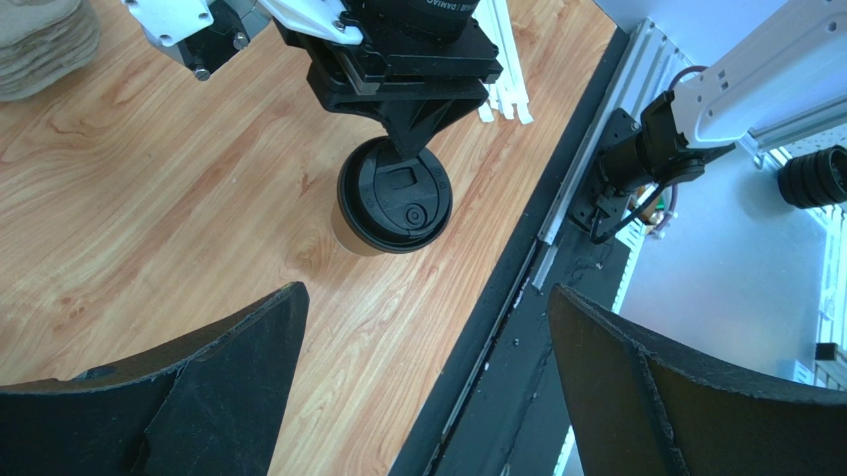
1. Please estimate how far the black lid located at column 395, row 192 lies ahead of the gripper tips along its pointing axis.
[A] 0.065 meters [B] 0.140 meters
B
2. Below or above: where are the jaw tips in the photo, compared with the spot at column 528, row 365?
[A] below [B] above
B
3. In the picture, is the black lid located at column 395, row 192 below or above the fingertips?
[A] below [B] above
B
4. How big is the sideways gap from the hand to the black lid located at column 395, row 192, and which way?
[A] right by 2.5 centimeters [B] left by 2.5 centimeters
B
